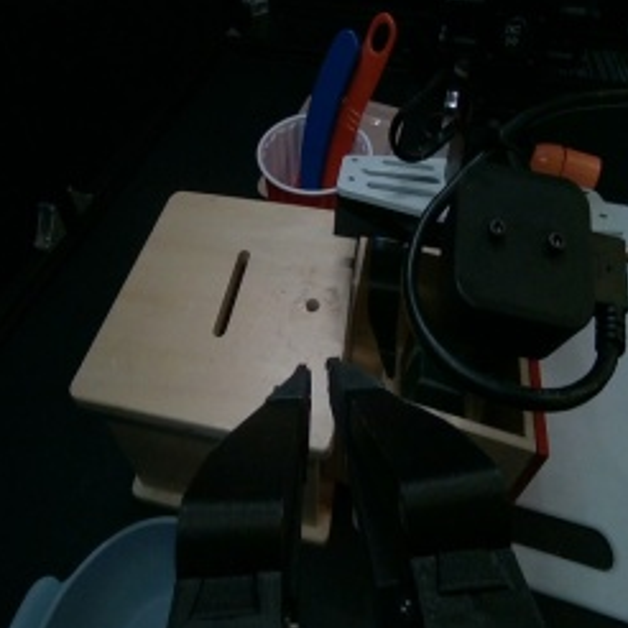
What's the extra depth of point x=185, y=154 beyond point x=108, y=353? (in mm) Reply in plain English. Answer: The range offset of point x=185, y=154 beyond point x=108, y=353 is 269 mm.
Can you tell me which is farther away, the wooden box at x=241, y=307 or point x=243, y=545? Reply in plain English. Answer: In terms of distance to the camera, between the wooden box at x=241, y=307 and point x=243, y=545 the larger belongs to the wooden box at x=241, y=307.
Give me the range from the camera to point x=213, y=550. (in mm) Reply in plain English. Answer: Judging by eye, point x=213, y=550 is 69 mm from the camera.
